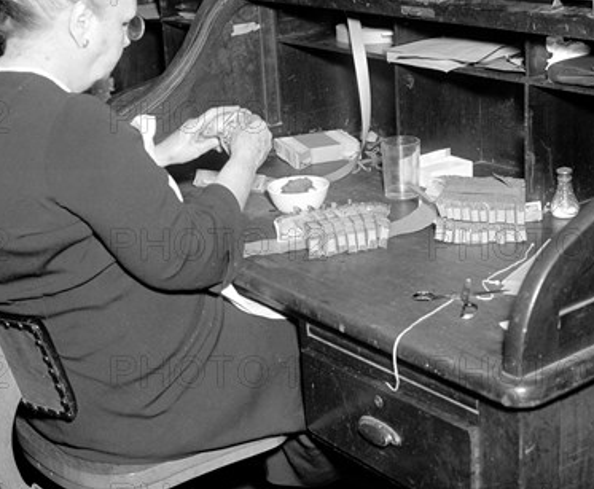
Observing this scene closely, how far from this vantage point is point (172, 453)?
2.19 m

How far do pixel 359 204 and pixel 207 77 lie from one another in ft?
2.36

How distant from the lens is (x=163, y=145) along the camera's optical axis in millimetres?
2609

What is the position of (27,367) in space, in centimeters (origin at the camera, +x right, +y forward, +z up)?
(-48, 207, -22)

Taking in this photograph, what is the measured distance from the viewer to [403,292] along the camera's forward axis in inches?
82.1

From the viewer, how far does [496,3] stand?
224 centimetres

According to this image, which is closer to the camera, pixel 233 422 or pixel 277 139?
pixel 233 422

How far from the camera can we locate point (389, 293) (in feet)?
6.82

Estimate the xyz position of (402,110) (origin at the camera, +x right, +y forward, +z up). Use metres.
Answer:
(0.25, 2.81, 0.32)

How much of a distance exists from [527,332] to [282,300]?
56cm

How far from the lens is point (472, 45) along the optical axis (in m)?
2.57

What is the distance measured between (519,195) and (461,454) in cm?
65

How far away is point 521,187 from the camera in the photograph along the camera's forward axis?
2.53m

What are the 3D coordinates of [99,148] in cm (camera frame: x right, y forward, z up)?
(-33, 192, 16)

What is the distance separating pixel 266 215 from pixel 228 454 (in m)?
0.54

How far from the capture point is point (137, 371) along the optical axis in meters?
2.12

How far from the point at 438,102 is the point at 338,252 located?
2.29ft

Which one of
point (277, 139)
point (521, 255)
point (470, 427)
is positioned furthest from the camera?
point (277, 139)

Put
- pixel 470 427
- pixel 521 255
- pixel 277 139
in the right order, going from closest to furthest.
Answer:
pixel 470 427, pixel 521 255, pixel 277 139

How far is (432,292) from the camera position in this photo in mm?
2074

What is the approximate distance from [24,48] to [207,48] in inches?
36.1
